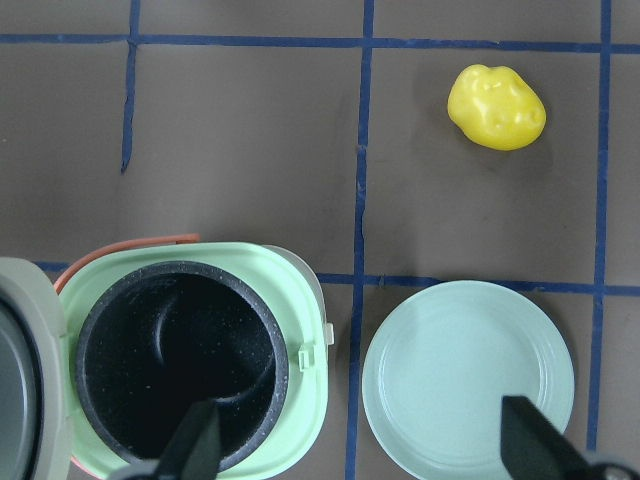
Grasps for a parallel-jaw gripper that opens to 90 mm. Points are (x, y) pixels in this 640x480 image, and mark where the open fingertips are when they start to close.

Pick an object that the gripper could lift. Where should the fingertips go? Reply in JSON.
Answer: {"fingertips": [[457, 144], [526, 79]]}

